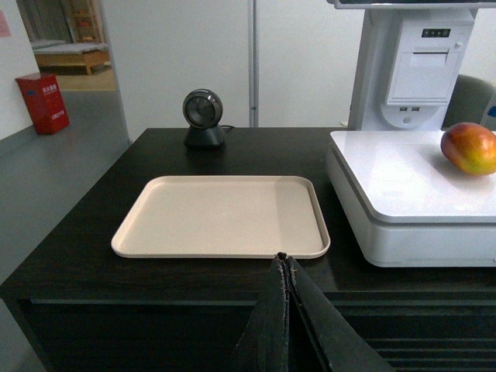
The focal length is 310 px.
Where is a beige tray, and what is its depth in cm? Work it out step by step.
Location: (183, 216)
Opposite edges: (126, 216), (322, 217)
Span in pixels = √((322 - 126)² + (217 - 216)²) = 196 px
Actual span ≈ 30.1 cm
Distance from the camera = focal length · actual span / span in pixels = 310 · 30.1 / 196 = 47.6 cm
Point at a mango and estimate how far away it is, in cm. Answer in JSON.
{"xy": [467, 142], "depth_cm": 41.2}
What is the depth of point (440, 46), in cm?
54.3
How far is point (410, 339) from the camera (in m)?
0.39
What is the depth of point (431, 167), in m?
0.45
